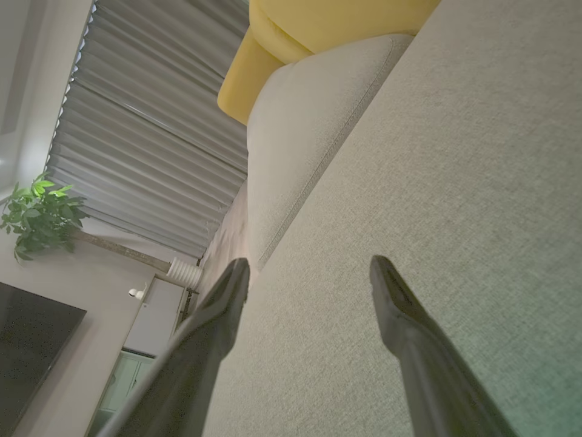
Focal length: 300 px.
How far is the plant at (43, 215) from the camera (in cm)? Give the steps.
Physical span ≈ 77.1 cm
Opposite edges: (26, 259), (56, 185)
Span in pixels = √((56 - 26)² + (259 - 185)²) = 80 px
Distance = focal length · physical span / span in pixels = 300 · 77.1 / 80 = 289.1 cm
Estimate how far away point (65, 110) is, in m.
3.133
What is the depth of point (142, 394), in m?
0.064
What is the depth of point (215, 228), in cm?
406.0
